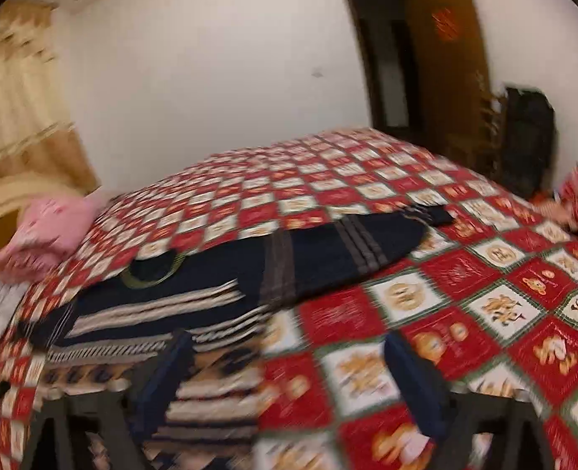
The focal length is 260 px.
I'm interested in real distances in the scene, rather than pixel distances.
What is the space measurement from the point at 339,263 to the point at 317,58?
6.180 ft

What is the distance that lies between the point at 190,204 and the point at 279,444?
757mm

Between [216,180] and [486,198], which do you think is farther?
[216,180]

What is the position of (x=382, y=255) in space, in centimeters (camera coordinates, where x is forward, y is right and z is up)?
(38.4, 14.5, -2.9)

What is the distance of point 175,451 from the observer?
180mm

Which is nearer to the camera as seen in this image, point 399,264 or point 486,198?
point 399,264

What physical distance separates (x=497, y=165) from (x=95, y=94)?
2.98 meters

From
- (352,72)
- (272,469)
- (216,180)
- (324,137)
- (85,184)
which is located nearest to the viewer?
(272,469)

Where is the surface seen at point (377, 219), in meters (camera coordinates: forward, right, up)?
(0.476, 0.169, 0.032)

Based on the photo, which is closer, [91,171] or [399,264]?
[399,264]

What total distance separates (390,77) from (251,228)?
2761 mm

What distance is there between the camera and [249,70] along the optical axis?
5.221ft

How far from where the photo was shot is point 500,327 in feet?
0.69

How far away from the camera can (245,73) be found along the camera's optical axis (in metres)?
1.60

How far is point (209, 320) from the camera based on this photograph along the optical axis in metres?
0.34

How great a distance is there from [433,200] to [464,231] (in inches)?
5.23

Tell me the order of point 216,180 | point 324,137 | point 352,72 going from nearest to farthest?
point 216,180, point 324,137, point 352,72

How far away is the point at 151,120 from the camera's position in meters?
1.56

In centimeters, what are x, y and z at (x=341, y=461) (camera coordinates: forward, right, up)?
(15.5, 4.7, -19.3)

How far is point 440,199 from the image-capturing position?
0.50 meters

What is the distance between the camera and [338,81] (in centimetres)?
174.6

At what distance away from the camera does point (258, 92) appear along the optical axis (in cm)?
168.3

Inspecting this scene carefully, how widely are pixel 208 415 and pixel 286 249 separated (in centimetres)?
29.6
